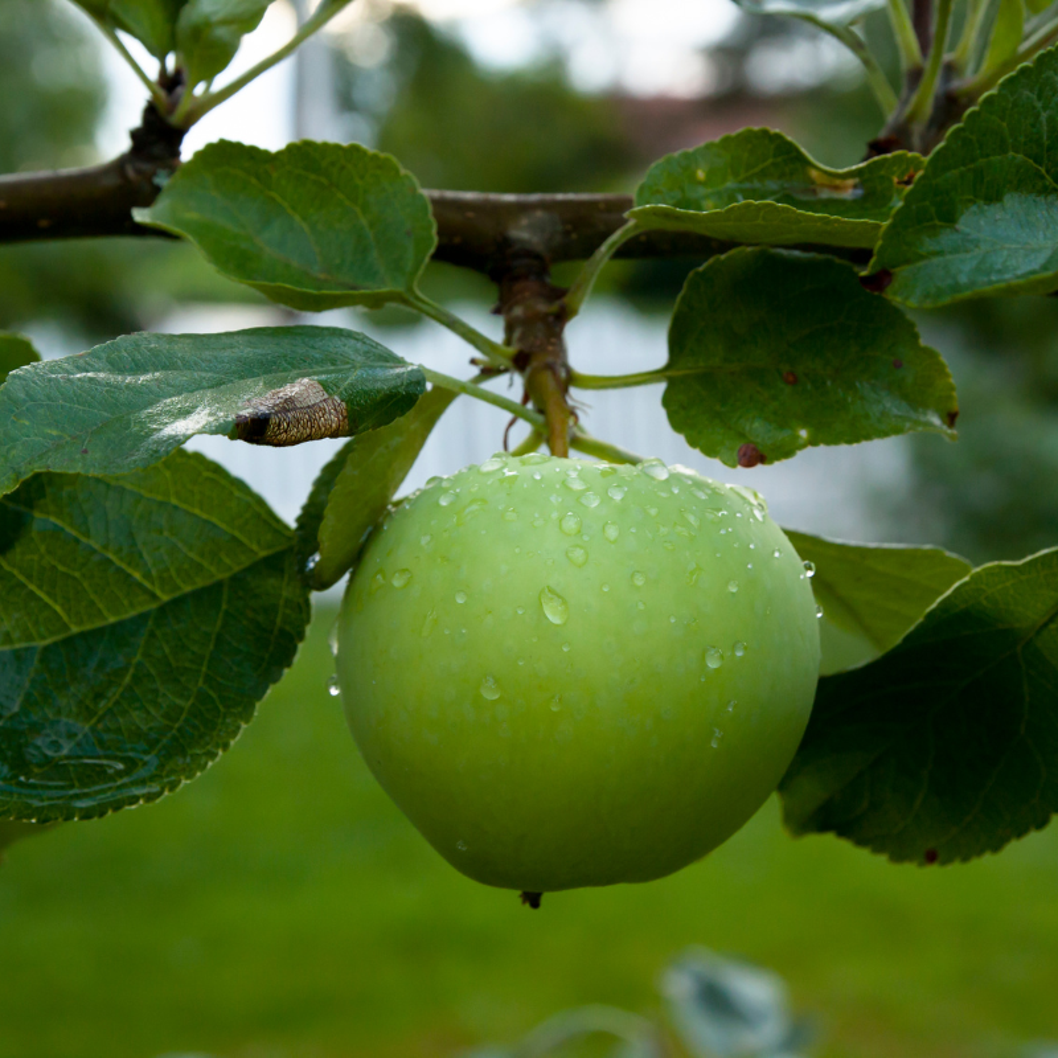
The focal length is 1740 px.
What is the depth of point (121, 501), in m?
0.263
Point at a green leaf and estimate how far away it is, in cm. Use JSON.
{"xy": [302, 221], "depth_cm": 27.9}
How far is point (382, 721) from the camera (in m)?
0.242
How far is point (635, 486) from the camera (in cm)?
24.5
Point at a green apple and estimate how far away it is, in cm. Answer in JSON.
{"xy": [579, 665], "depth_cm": 23.0}
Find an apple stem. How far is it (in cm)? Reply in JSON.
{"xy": [540, 341], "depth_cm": 27.7}
